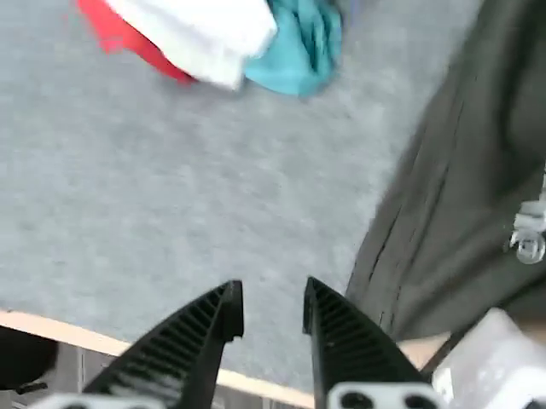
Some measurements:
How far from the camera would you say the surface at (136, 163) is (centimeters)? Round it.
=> About 34 centimeters
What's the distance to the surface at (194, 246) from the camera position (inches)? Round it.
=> About 13 inches
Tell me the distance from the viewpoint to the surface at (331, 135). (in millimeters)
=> About 275 millimeters
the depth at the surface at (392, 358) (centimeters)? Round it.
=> About 9 centimeters
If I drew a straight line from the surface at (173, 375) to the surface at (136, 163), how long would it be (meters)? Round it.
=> About 0.28 meters
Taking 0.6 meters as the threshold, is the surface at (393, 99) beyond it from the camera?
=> No
